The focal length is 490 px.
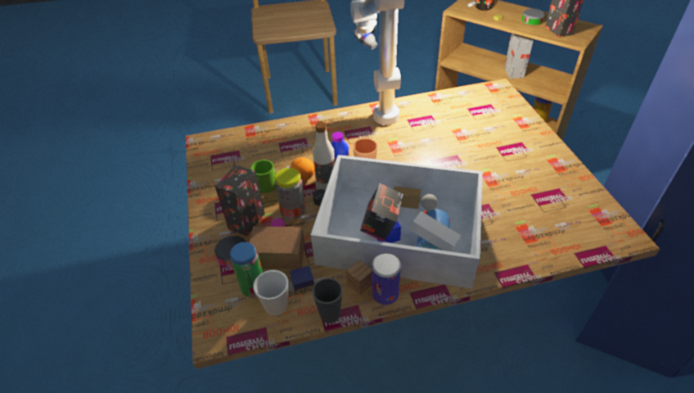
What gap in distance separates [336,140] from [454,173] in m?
0.345

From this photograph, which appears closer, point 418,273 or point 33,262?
point 418,273

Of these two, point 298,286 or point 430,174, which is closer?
point 298,286

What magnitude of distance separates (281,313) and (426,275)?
36.4cm

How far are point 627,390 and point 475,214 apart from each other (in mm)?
952

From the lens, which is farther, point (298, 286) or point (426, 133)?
point (426, 133)

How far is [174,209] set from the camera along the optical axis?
2.335 meters

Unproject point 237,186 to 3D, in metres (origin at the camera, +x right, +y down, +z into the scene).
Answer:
(-0.279, -0.026, 1.251)

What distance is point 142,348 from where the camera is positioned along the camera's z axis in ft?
6.009

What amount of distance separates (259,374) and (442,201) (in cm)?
91.4

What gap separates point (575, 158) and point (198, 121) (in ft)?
6.748

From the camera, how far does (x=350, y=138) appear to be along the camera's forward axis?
1.637 m

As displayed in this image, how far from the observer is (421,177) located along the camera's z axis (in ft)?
4.518

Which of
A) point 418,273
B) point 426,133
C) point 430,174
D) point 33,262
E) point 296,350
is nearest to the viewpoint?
point 418,273

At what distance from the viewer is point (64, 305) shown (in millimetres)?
1976

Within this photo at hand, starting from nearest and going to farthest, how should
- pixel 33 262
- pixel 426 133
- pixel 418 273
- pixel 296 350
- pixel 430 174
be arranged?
1. pixel 418 273
2. pixel 430 174
3. pixel 426 133
4. pixel 296 350
5. pixel 33 262

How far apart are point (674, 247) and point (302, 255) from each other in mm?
1009

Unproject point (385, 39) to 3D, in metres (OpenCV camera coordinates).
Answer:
(0.115, -0.472, 1.478)

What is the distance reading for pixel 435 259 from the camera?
115.8 centimetres

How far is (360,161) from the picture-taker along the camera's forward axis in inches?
54.47

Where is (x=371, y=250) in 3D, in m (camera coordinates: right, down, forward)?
(0.058, 0.129, 1.184)

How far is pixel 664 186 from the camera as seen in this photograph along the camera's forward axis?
5.190 feet

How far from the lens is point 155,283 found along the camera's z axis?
2.036 metres
